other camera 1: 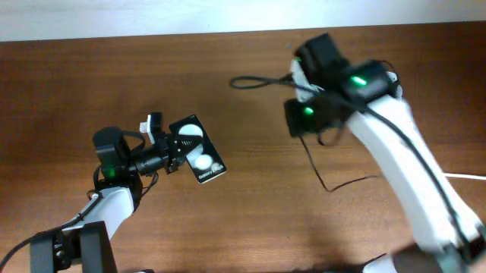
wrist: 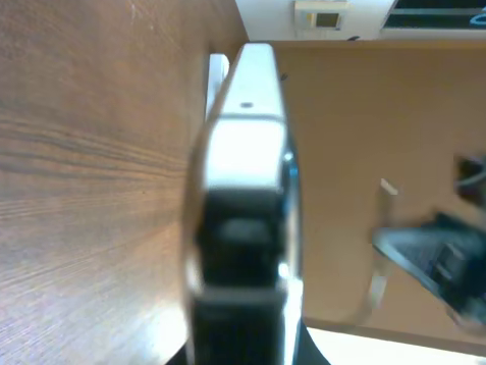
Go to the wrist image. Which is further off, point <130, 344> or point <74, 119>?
point <130, 344>
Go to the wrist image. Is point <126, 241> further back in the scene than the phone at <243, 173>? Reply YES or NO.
YES
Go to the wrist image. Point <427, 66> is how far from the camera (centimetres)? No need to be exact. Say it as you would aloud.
ninety-two centimetres
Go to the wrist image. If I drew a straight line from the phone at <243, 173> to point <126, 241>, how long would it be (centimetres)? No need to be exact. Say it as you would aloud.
thirty-three centimetres
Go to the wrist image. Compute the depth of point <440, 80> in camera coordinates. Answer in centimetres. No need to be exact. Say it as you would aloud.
ninety-one centimetres
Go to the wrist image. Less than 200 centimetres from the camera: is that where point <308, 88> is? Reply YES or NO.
YES
